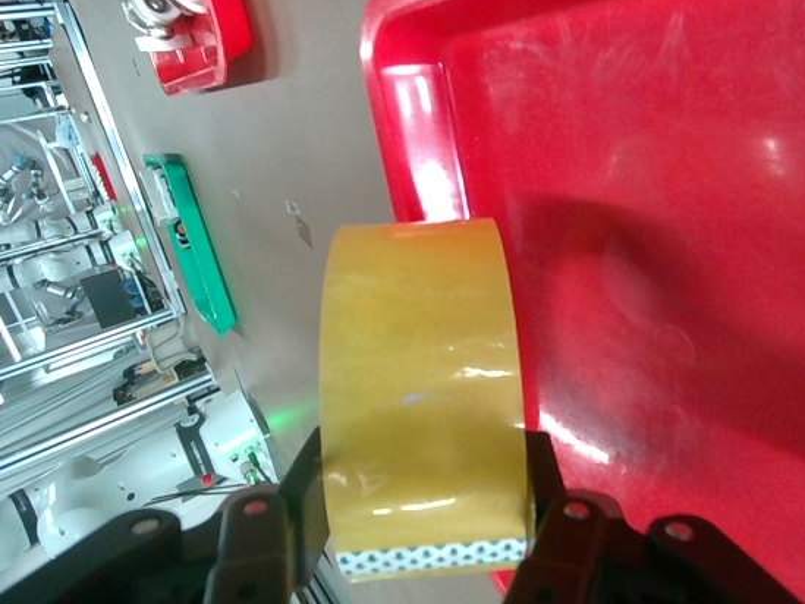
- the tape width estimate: 5 cm
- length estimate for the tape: 9 cm
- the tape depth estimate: 14 cm
